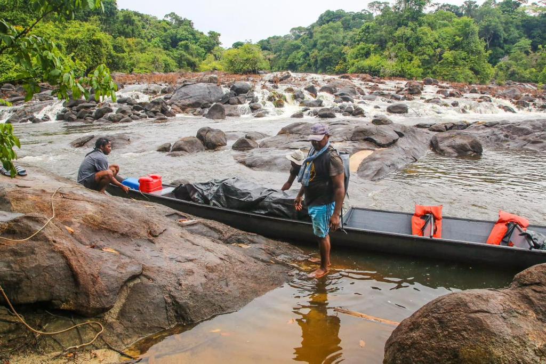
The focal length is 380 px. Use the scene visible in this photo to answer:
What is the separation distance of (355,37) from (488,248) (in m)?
59.6

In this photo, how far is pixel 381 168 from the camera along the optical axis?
12.2 m

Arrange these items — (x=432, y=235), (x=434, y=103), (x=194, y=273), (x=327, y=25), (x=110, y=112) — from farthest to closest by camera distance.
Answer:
1. (x=327, y=25)
2. (x=434, y=103)
3. (x=110, y=112)
4. (x=432, y=235)
5. (x=194, y=273)

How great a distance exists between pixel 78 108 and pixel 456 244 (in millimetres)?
25208

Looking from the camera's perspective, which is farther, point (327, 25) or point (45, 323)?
point (327, 25)

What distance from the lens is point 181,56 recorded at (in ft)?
189

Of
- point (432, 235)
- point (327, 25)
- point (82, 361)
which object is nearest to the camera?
point (82, 361)

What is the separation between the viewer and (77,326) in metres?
3.29

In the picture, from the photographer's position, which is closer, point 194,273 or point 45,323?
point 45,323

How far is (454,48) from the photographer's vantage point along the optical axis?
160 ft

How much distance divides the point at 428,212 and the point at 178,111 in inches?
904

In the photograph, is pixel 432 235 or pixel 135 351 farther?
pixel 432 235

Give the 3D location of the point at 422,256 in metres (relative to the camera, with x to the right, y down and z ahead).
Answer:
(2.32, 1.16, 5.88)

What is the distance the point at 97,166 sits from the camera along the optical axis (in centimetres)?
753

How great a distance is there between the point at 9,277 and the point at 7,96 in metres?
31.8

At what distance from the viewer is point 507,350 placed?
266 cm

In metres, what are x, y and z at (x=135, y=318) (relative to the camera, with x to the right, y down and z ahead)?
(-1.31, 1.29, 3.59)

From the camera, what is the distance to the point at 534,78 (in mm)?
46750

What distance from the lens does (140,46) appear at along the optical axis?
5328cm

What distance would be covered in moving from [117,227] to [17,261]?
4.31 feet

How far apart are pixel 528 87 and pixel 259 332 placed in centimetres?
4906

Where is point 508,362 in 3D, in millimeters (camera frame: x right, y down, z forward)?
(1644, 1259, 2641)

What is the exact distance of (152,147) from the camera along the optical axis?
52.7 feet
